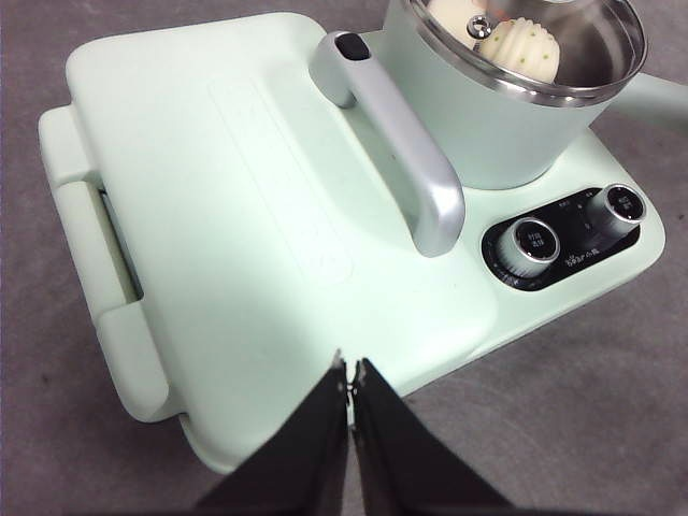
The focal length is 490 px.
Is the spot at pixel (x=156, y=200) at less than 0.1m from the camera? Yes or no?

no

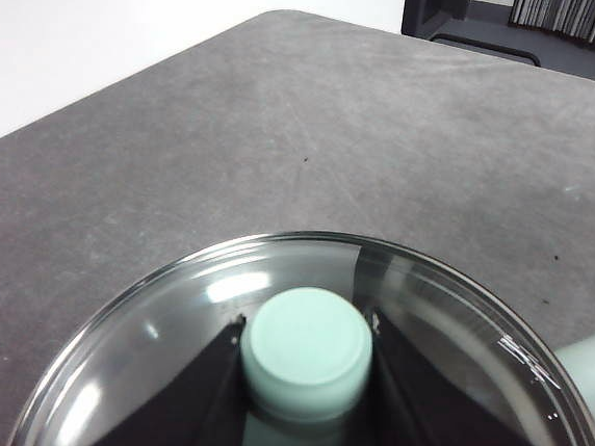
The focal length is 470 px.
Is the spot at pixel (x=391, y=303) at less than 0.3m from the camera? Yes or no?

yes

